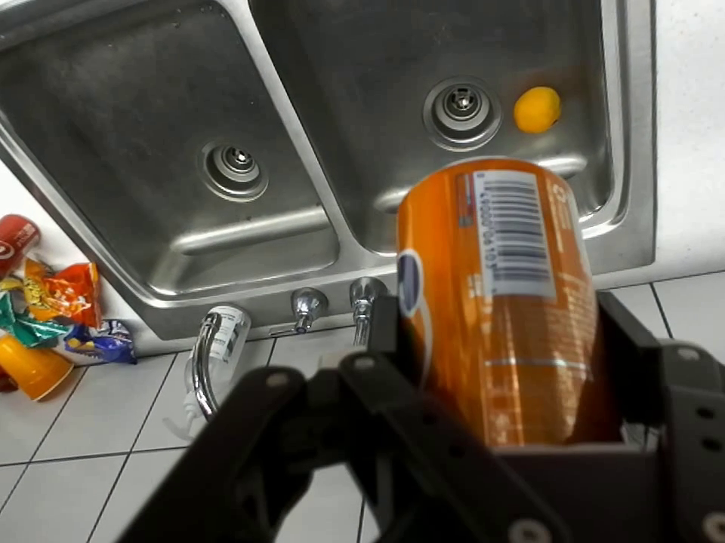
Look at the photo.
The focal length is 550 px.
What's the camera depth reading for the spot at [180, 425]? 78.4 centimeters
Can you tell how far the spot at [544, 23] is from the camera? 68.1 centimeters
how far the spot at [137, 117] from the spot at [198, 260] 25.8 centimeters
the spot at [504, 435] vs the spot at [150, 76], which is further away the spot at [150, 76]
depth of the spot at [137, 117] 85.5 centimeters
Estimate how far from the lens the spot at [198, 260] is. 98.6 centimeters
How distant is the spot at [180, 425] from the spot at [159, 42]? 53.0 centimeters
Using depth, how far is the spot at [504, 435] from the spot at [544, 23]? 69.0 centimeters
